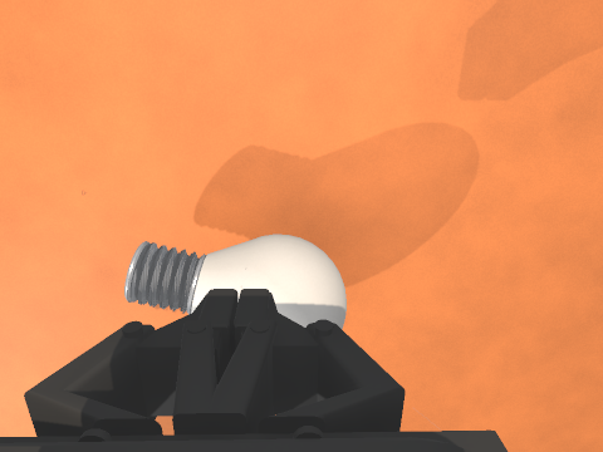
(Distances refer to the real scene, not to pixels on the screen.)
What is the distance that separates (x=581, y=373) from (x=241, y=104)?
0.234 m

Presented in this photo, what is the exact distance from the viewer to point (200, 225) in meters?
0.173

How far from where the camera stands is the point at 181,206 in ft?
0.555

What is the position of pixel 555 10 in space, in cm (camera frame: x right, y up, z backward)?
(10.1, 8.6, -15.0)

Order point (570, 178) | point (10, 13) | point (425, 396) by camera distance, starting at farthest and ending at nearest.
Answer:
point (425, 396) > point (570, 178) > point (10, 13)

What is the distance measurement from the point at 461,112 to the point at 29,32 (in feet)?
0.589

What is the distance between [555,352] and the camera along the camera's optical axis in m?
0.207

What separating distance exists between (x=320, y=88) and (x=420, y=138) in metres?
0.049

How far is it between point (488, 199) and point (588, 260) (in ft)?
0.214

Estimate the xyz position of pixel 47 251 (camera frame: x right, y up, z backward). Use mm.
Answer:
(-122, -12, -173)

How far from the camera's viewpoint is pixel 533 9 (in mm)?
150

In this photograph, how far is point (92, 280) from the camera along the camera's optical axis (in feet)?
0.589

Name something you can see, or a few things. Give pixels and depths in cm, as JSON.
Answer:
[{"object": "bulb", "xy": [241, 266], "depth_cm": 13.6}]

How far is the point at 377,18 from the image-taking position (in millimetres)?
148

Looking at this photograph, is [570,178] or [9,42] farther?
[570,178]

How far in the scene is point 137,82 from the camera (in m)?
0.151

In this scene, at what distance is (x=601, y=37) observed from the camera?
15.4 centimetres

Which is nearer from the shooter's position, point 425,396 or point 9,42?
point 9,42
